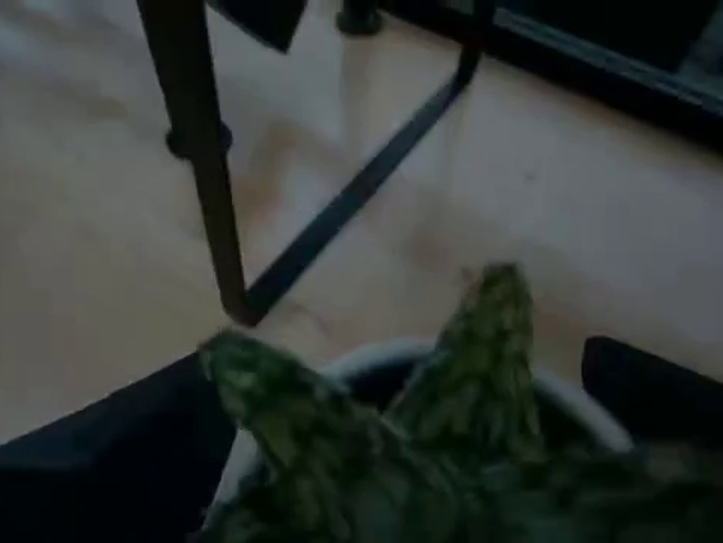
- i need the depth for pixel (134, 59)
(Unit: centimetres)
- 28.0 centimetres
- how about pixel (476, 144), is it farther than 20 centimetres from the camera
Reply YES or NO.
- YES
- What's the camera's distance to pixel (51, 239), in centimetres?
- 19.6 centimetres
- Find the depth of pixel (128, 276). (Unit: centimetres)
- 18.8 centimetres
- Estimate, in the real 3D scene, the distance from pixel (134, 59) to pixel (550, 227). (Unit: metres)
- 0.246 metres
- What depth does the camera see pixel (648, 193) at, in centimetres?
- 24.4 centimetres
